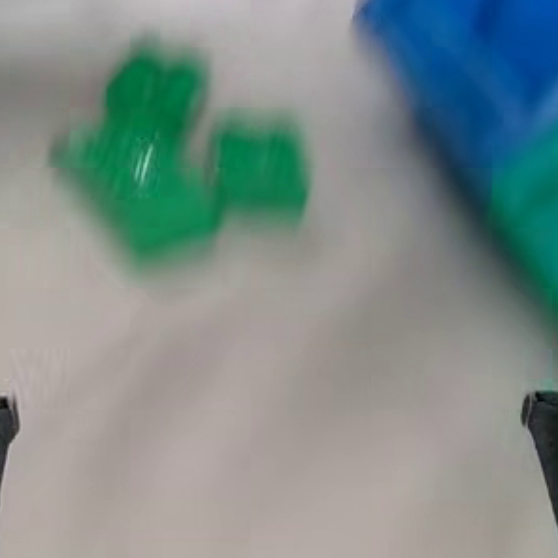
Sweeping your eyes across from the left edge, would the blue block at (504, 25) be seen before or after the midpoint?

After

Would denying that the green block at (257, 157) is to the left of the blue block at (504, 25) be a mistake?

Yes

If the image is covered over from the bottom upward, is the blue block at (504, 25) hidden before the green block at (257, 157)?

No

